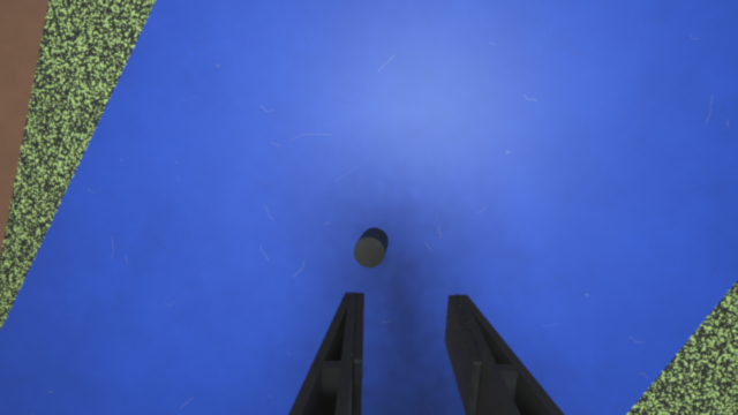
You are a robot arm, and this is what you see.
the cap near (371, 248) z distance from camera (centimeters): 22
camera-to-pixel (715, 408) distance (centimeters): 24
measured depth of pixel (386, 341) (centimeters): 26
